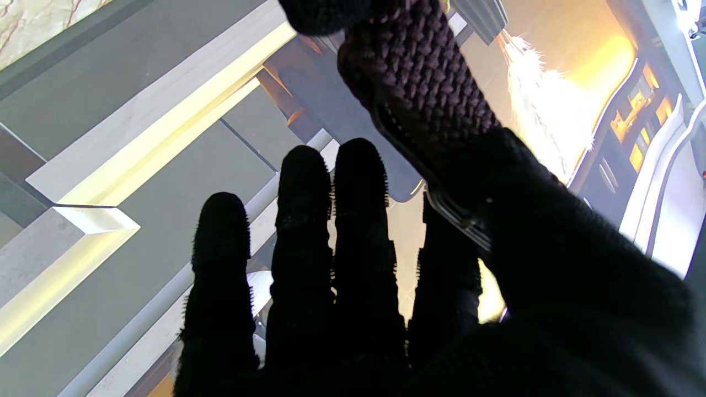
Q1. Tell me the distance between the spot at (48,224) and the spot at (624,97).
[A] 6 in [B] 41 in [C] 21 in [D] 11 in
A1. [B]

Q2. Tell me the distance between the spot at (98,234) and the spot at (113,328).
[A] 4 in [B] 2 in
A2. [A]

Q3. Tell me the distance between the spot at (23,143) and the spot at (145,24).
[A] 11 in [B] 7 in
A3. [B]

